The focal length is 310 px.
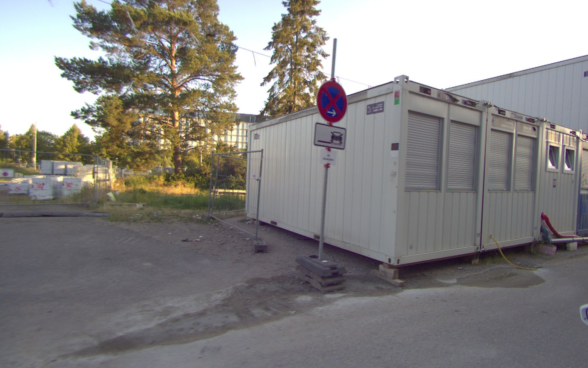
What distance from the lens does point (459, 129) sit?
5.60 metres

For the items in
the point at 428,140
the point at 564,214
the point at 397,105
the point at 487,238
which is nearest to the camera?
the point at 397,105

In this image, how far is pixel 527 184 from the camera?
6952 mm

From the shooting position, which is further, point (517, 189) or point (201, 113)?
point (201, 113)

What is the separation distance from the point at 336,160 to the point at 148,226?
5.41 metres

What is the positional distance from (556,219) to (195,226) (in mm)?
9424

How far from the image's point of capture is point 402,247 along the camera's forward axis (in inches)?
192

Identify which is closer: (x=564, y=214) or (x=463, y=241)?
(x=463, y=241)

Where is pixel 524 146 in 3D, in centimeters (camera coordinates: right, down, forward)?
(520, -81, 686)

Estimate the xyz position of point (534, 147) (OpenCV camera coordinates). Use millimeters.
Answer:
(5606, -805, 7090)

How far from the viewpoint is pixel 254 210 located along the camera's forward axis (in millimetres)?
7736

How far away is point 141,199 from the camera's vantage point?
1441 centimetres

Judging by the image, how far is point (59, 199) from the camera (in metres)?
13.2

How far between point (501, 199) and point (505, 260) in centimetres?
137

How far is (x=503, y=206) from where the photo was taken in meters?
6.50

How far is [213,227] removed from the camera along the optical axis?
825 centimetres

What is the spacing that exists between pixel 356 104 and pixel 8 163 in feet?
174

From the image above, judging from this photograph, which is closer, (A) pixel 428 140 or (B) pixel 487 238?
(A) pixel 428 140

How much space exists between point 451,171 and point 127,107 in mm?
20463

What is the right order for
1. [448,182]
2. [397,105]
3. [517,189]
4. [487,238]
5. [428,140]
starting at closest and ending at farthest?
1. [397,105]
2. [428,140]
3. [448,182]
4. [487,238]
5. [517,189]

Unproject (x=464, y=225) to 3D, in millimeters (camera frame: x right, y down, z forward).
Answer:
(3166, 731, 5667)

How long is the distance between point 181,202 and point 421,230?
10.00 metres

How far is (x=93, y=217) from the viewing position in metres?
8.35
